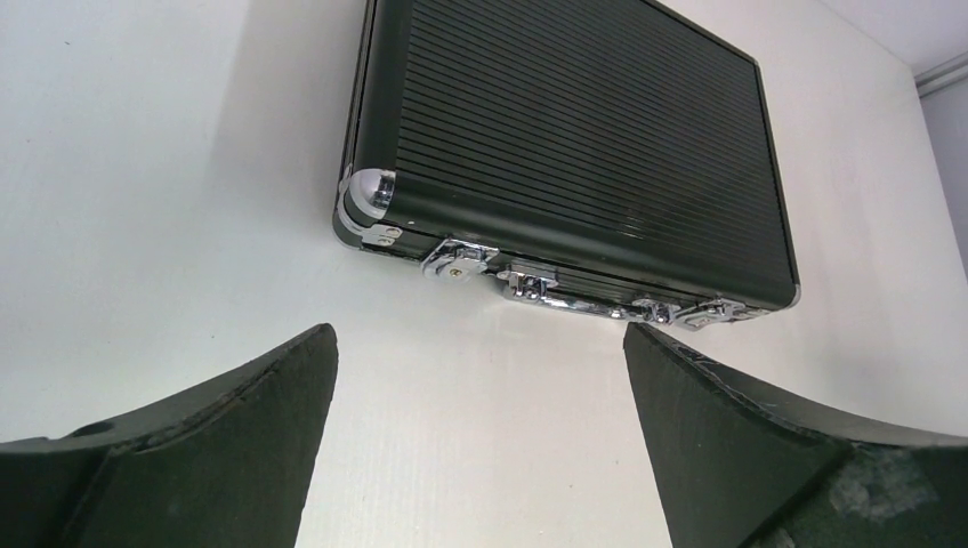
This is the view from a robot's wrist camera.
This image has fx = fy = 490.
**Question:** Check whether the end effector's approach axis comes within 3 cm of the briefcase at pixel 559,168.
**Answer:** no

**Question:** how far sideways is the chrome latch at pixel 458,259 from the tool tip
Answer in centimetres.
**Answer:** left: 1.2 cm

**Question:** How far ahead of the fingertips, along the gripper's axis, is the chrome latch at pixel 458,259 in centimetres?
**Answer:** 7.2 cm

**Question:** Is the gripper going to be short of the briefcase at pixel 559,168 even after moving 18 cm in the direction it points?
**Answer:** no

